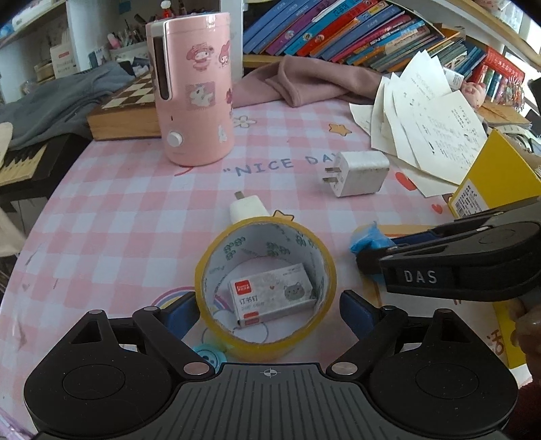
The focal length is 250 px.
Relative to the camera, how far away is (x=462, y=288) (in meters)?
0.077

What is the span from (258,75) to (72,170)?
14.21 inches

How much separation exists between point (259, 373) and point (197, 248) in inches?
6.16

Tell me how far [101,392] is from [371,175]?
0.254 metres

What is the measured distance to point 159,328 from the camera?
0.259 feet

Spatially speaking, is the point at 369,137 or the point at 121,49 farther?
the point at 121,49

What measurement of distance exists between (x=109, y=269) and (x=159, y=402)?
17.8 cm

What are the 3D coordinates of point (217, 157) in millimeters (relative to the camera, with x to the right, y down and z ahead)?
(-61, -84, 267)

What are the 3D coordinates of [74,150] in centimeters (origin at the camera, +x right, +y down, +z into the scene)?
(-30.5, -12.9, 28.6)

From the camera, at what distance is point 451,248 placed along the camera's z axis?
89 mm

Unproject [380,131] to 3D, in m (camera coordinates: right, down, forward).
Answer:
(0.164, -0.155, 0.334)

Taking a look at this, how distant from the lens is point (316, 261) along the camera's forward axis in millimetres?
158

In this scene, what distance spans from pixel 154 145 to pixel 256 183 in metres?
0.158

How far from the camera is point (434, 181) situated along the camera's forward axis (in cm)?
28.2

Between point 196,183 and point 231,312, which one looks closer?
point 231,312

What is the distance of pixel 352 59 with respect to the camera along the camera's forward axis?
46.2cm

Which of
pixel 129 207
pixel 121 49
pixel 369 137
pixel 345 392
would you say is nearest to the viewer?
pixel 345 392

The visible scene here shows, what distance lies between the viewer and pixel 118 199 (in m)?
0.231

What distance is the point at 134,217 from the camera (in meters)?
0.218

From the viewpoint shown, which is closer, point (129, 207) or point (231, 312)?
point (231, 312)

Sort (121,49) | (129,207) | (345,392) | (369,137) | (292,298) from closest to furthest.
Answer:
(345,392)
(292,298)
(129,207)
(369,137)
(121,49)

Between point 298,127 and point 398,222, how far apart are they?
0.628 feet

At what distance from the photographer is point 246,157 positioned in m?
0.279
